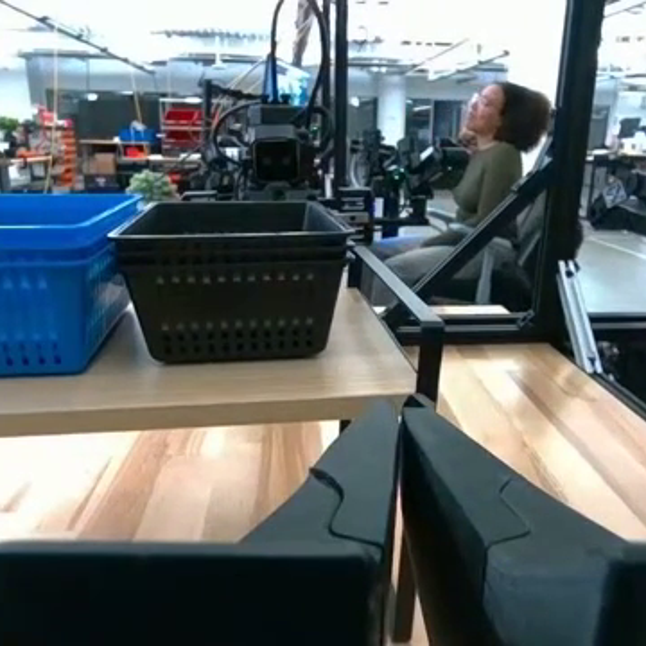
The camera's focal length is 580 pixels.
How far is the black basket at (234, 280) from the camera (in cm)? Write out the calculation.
True span ≈ 9.9 cm
Opposite edges: (128, 282), (340, 282)
Span in pixels = 340 - 128 = 212 px
Distance = focal length · true span / span in pixels = 580 · 9.9 / 212 = 27.1 cm
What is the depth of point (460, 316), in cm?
81.7
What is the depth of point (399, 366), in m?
0.300
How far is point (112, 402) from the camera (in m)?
0.258
